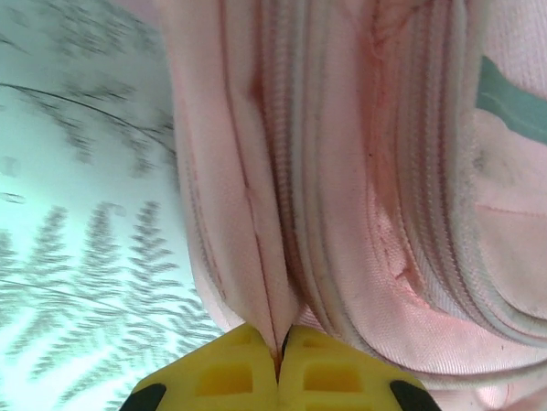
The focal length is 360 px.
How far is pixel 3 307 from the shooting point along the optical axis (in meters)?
0.14

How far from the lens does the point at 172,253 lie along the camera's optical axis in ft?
0.56

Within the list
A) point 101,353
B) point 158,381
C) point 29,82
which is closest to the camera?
point 158,381

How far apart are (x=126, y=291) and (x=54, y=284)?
3.0 cm

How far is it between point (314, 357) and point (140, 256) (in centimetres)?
11.6

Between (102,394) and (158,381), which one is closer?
(158,381)

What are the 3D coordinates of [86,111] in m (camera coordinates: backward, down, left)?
(-0.145, -0.039, 0.077)

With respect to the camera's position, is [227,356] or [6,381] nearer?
[227,356]

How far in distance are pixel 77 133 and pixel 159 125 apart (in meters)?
0.03

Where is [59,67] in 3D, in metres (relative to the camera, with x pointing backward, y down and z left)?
(-0.138, -0.054, 0.084)

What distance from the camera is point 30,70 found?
0.13 metres

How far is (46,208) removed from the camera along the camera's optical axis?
0.14 metres

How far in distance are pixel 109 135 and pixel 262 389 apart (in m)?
0.13

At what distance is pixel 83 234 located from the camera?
151 millimetres

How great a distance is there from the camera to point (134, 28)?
14.9cm

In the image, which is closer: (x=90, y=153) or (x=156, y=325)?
(x=90, y=153)

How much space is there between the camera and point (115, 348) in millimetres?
165

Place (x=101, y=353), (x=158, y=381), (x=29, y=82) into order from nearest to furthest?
(x=158, y=381)
(x=29, y=82)
(x=101, y=353)

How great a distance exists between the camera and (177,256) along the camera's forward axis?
0.566 feet

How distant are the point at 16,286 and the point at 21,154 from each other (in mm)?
53

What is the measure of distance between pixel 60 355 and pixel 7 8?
0.458 ft

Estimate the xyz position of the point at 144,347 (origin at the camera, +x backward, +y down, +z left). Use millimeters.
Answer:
(-171, 69, 63)

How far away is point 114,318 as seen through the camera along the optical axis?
16.3 centimetres
